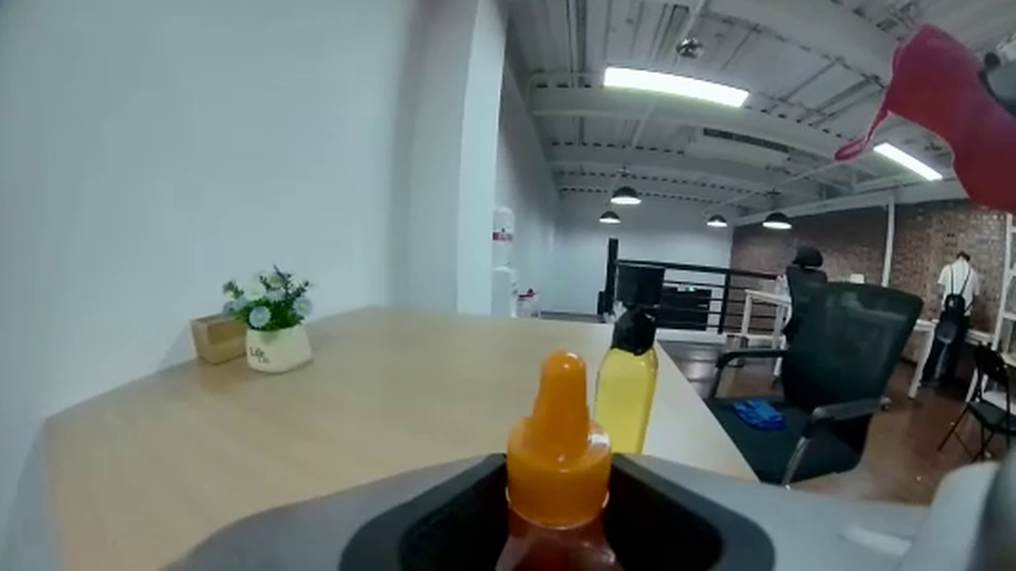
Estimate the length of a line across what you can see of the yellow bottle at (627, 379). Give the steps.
Physical size ≈ 4.1 cm
Opposite edges: (598, 373), (655, 385)
Apparent size = √((655 − 598)² + (385 − 373)²) = 58 px
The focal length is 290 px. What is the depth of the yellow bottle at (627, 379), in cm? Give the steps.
Depth = focal length × physical size ÷ apparent size = 290 × 4.1 ÷ 58 = 20.5 cm
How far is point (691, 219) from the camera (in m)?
4.243
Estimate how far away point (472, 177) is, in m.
1.251
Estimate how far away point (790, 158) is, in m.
2.867
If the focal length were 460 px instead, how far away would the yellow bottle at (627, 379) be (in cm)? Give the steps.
Depth = focal length × physical size ÷ apparent size = 460 × 4.1 ÷ 58 = 32.5 cm
